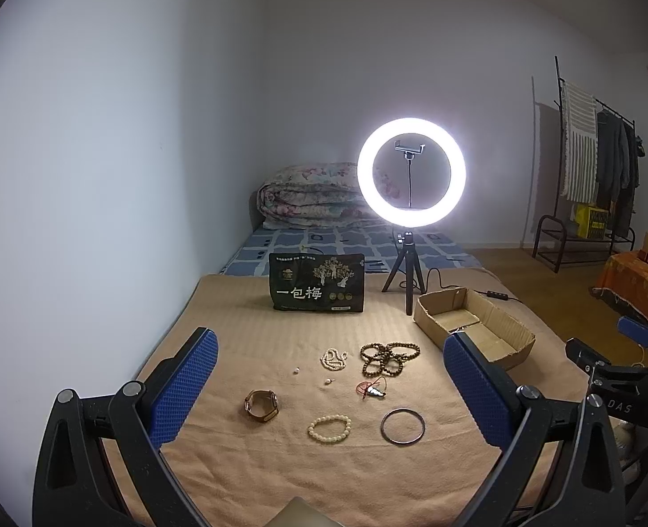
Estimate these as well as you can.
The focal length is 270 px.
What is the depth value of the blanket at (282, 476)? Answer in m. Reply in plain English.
0.29 m or so.
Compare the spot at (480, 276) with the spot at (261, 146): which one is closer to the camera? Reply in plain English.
It's the spot at (480, 276).
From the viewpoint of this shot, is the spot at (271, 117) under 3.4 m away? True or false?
true
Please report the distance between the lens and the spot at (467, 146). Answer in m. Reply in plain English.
Roughly 1.69 m.
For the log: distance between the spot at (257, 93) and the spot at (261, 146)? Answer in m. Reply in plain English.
Around 0.35 m.
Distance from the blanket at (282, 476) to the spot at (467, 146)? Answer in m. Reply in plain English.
Roughly 2.13 m.
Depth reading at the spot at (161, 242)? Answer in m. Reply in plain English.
Approximately 0.59 m.
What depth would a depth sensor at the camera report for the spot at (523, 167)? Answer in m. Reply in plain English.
The camera is 1.73 m from the spot at (523, 167).
